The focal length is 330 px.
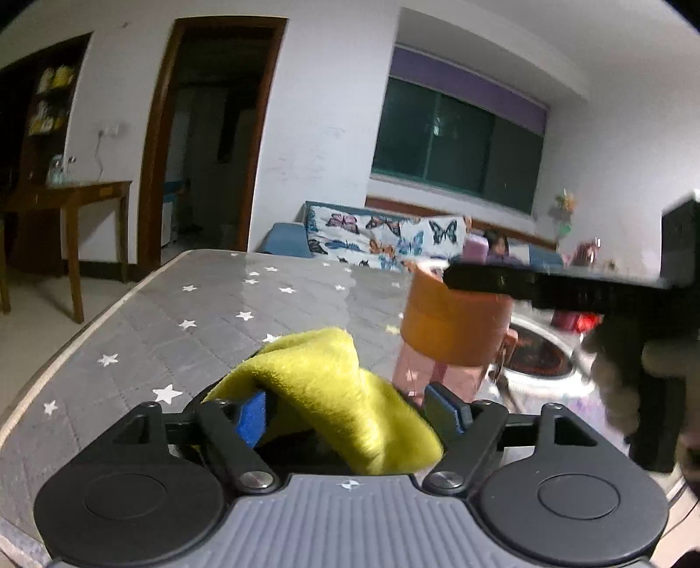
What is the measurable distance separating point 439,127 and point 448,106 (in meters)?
0.266

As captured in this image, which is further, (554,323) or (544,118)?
(544,118)

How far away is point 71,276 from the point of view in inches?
49.62

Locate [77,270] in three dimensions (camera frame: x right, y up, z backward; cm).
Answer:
(-147.2, 21.1, -128.0)

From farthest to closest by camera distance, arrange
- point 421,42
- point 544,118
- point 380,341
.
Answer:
point 544,118 → point 421,42 → point 380,341

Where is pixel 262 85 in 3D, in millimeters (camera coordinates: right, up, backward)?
(-586, 1495, -1735)

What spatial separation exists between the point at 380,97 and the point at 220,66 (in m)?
2.015

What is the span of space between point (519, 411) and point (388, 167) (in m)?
2.825

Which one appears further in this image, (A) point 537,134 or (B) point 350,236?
(A) point 537,134

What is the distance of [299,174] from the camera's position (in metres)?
2.032

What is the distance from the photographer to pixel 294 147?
6.419 ft

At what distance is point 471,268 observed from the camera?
17.1 centimetres

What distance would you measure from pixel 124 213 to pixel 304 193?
1.335 m

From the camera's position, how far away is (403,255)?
2.038 meters

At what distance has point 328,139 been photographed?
77.70 inches

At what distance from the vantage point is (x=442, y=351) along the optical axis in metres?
0.208

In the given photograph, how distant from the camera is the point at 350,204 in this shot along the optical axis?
2.169m

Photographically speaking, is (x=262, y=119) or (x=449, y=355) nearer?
(x=449, y=355)

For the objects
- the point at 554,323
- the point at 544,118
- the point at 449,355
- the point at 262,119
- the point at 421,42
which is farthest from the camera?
the point at 544,118

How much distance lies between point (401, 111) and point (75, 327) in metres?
3.033

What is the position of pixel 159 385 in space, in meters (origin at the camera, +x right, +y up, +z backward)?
(-0.160, -0.064, -0.232)

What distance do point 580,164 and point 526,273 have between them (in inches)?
130.48

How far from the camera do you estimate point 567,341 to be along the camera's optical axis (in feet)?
1.694
